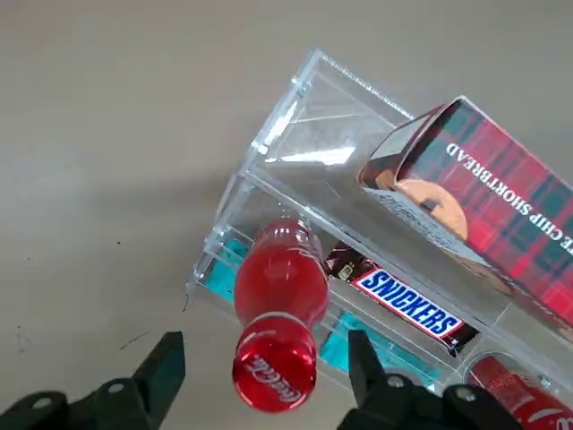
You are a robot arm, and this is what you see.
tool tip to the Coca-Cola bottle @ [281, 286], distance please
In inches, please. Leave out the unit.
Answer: 1.0
